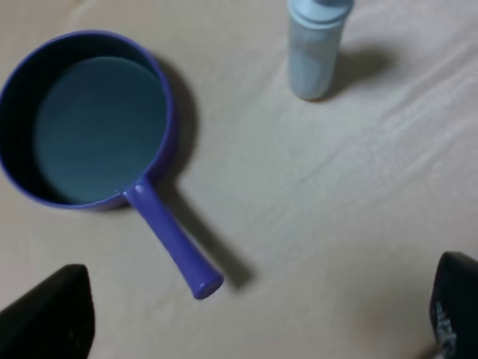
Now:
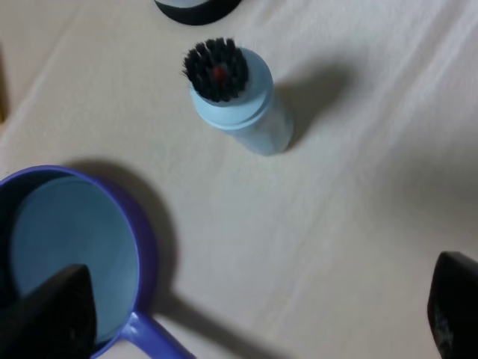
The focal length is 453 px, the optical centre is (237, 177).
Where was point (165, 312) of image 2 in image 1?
[162, 199]
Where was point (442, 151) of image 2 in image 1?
[444, 144]
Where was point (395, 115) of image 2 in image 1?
[416, 104]
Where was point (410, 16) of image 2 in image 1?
[453, 34]
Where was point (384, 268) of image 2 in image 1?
[364, 221]
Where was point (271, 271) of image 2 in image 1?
[268, 194]
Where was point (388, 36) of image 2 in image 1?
[432, 42]
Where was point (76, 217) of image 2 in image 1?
[115, 94]
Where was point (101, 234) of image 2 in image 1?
[132, 115]
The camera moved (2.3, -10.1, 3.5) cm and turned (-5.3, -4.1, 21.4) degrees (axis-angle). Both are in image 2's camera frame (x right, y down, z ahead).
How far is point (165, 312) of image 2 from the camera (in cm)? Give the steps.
Same point in image 1: (162, 199)
Lens distortion: small
Without the rotation = (162, 199) rotated by (5.3, 4.1, -21.4) degrees = (200, 178)
Disparity in y = 178 - 312 = -134 px
Pixels from centre = 178 - 177 = 1 px
Depth = (focal length * move down - pixels from centre * move ahead) / disparity = (453 * (-10.1) - 1 * 3.5) / (-134) = (-4575.3 - 3.5) / (-134) = -4578.8 / (-134) = 34.2 cm
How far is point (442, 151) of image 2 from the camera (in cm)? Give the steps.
Same point in image 1: (444, 144)
Lens distortion: small
Without the rotation = (444, 144) rotated by (5.3, 4.1, -21.4) degrees = (452, 17)
Disparity in y = 17 - 151 = -134 px
Pixels from centre = 17 - 177 = -160 px
Depth = (focal length * move down - pixels from centre * move ahead) / disparity = (453 * (-10.1) - (-160) * 3.5) / (-134) = (-4575.3 - (-560)) / (-134) = -4015.3 / (-134) = 30.0 cm
